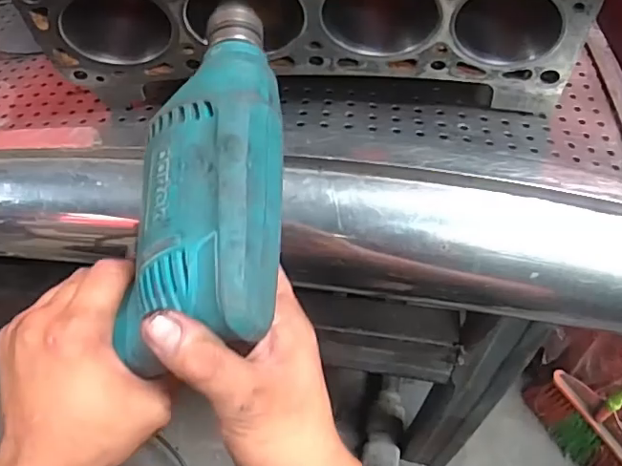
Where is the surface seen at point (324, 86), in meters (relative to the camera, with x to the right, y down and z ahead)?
(0.014, -0.112, 0.441)

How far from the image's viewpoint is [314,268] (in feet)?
1.254

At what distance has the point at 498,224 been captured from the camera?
14.23 inches

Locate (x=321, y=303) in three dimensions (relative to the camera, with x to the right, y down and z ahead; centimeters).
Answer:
(1.1, 7.0, 59.0)

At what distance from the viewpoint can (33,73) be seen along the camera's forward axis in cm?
48.1

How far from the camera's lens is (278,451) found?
257 mm

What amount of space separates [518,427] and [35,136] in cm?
84.0

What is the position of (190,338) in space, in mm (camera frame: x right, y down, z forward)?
(-50, 44, 238)

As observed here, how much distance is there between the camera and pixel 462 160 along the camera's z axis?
369 mm

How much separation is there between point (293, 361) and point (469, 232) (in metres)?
0.154

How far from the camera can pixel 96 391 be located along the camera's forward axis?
25.3 cm

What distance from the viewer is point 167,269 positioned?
0.828ft

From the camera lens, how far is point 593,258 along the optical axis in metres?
0.357

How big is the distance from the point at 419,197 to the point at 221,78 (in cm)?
14.8

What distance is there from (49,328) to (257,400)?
0.338 ft

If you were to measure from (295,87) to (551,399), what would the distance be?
2.264 ft

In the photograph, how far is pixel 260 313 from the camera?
249 mm
